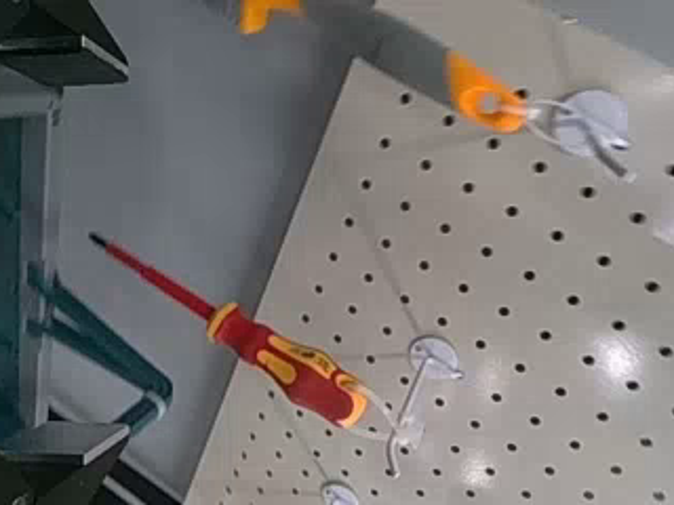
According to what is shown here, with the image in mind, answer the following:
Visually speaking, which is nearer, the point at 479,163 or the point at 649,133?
the point at 649,133

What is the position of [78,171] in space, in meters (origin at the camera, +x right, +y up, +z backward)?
(-0.238, 0.075, -0.429)

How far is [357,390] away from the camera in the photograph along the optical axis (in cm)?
24.5

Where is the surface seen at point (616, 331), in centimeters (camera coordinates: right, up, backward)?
(16.2, -4.6, -25.8)

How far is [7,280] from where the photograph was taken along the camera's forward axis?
0.313m

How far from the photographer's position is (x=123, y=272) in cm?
45.2

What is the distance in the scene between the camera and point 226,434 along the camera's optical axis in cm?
42.8

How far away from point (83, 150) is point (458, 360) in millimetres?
369

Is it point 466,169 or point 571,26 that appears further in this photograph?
point 466,169

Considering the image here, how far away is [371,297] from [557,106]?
0.164 m

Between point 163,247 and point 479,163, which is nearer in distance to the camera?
point 479,163

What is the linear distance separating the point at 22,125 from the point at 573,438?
1.240 ft

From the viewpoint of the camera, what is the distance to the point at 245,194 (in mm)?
362

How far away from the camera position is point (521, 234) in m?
0.263

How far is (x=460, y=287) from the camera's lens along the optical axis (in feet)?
0.949

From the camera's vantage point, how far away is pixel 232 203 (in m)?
0.370

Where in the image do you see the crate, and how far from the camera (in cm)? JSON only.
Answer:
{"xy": [3, 253], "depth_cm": 30.2}

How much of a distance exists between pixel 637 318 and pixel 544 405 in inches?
3.21
